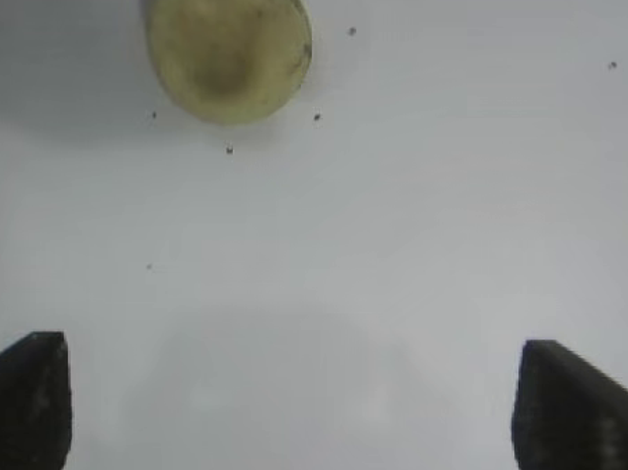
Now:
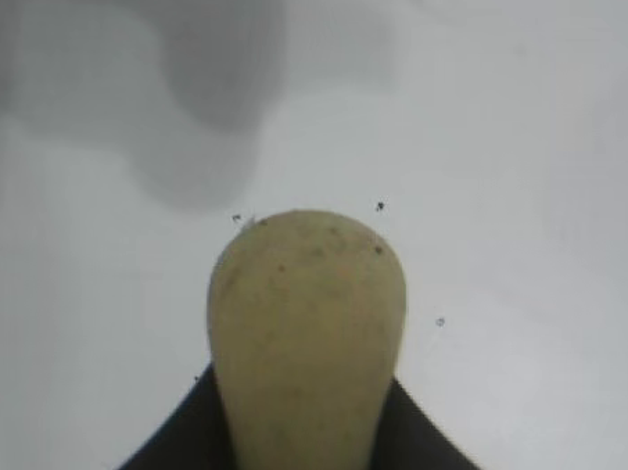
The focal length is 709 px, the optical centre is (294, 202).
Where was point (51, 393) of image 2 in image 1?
[38, 151]
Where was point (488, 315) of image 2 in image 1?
[390, 23]
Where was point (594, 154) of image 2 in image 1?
out of view
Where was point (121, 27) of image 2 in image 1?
out of view
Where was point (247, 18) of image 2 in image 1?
out of view
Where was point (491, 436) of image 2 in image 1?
[409, 130]
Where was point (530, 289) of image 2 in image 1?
out of view
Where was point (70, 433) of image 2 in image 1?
[58, 184]
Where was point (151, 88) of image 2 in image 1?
out of view
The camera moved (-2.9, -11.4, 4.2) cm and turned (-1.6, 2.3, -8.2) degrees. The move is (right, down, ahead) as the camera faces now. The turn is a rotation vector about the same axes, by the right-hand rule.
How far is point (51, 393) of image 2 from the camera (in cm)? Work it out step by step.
In image 1: (38, 151)
Lens distortion: small
Corrected for the turn = (38, 151) rotated by (1.6, -2.3, 8.2) degrees = (16, 91)
Shift in y = 91 − 393 = -302 px
Pixels from centre = 91 − 202 = -111 px
Depth = (focal length × move down − pixels from centre × move ahead) ÷ shift = (709 × (-11.4) − (-111) × 4.2) ÷ (-302) = (-8082.6 − (-466.2)) ÷ (-302) = -7616.4 ÷ (-302) = 25.2 cm
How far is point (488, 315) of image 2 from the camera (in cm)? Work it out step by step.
In image 1: (390, 23)
Lens distortion: small
Corrected for the turn = (390, 23) rotated by (1.6, -2.3, 8.2) degrees = (388, 16)
Shift in y = 16 − 315 = -299 px
Pixels from centre = 16 − 202 = -186 px
Depth = (focal length × move down − pixels from centre × move ahead) ÷ shift = (709 × (-11.4) − (-186) × 4.2) ÷ (-299) = (-8082.6 − (-781.2)) ÷ (-299) = -7301.4 ÷ (-299) = 24.4 cm
